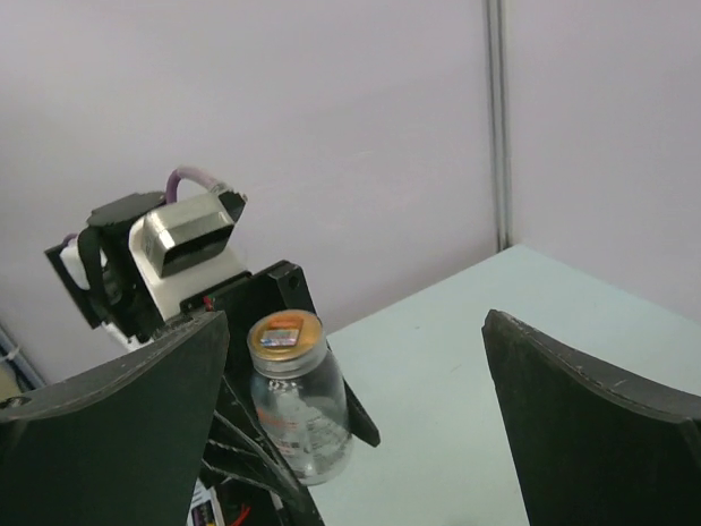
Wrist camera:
Operator: how far apart the surface at x=652, y=59 and the bottle @ x=297, y=408
Use millimetres.
Robot: about 750 millimetres
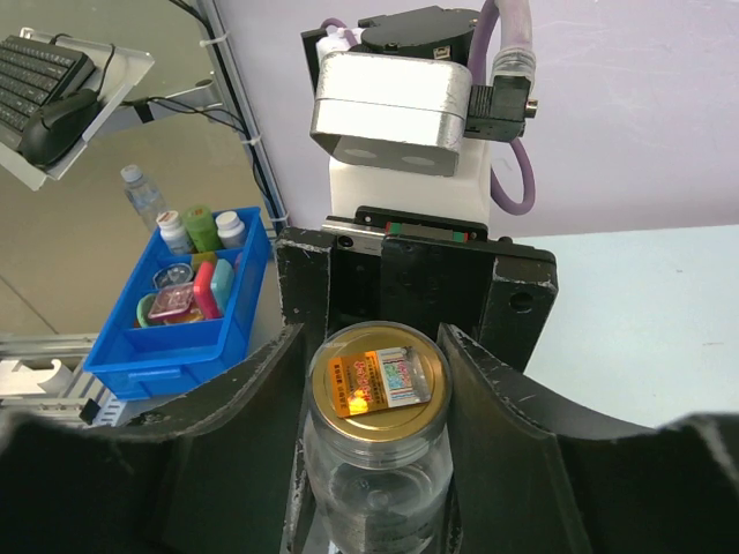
Operator: how far apart the gold lid @ x=379, y=386 and the surface at x=323, y=412
Use millimetres.
Robot: about 16 millimetres
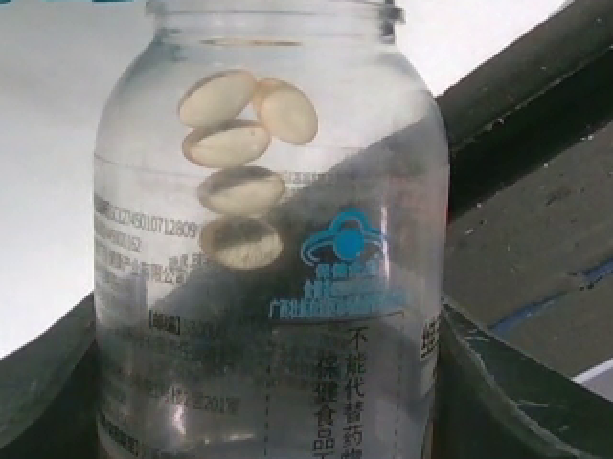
Operator: how far apart the surface at x=89, y=65 and the surface at x=476, y=257
Use millimetres.
Robot: about 135 millimetres
